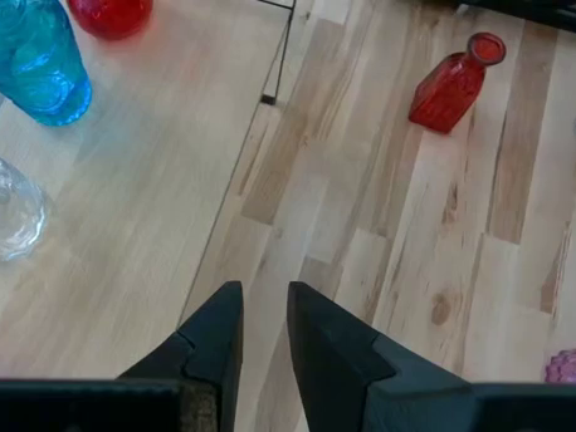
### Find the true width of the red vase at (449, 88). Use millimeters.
52 millimeters

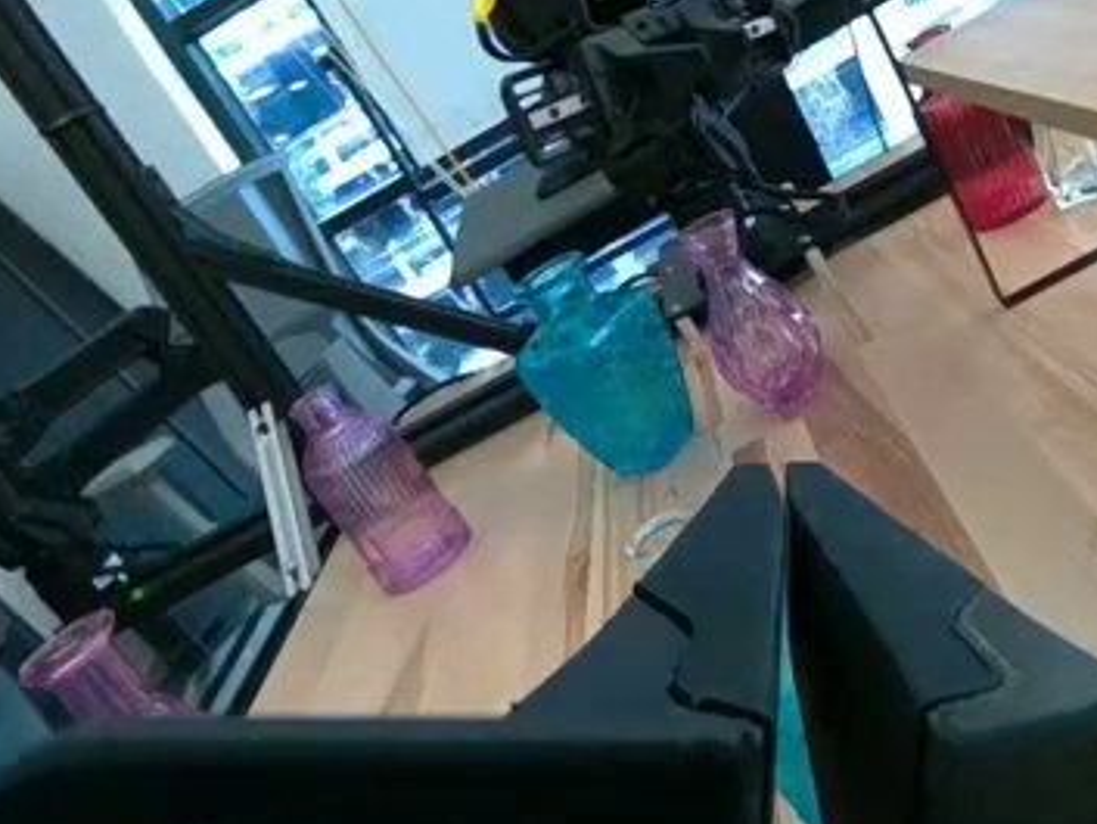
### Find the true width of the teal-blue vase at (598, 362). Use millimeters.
84 millimeters

